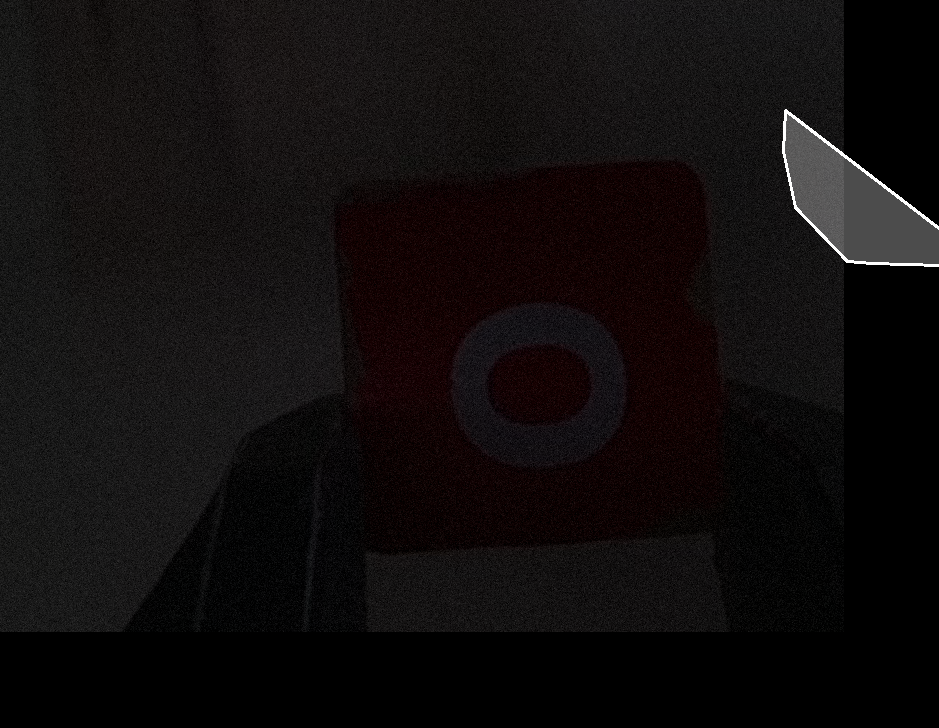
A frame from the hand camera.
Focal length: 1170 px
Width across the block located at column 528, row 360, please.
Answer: 1.2 inches
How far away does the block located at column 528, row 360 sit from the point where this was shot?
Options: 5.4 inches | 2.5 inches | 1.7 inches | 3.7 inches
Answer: 3.7 inches
